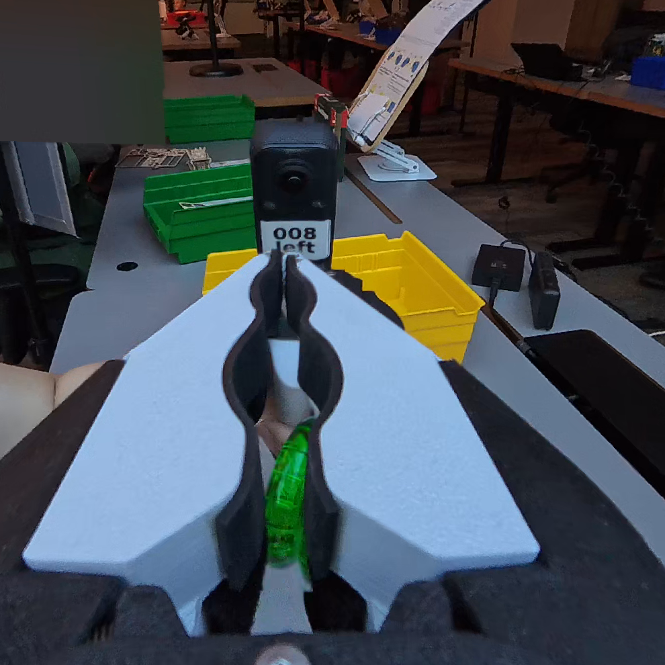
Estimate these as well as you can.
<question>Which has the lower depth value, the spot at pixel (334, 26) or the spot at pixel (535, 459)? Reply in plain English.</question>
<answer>The spot at pixel (535, 459), by the look of it.</answer>
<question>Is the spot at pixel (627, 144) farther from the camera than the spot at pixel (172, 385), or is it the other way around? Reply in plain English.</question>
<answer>The spot at pixel (627, 144) is deeper.</answer>
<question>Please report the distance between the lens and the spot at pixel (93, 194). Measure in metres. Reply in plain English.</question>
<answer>It's about 1.30 meters away.</answer>
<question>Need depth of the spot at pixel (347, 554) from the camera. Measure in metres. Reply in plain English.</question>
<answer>Somewhere near 0.07 meters.</answer>
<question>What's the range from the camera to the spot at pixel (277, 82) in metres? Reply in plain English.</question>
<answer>2.23 meters.</answer>
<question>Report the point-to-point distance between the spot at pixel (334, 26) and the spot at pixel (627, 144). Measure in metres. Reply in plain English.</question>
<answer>I'd say 3.29 meters.</answer>
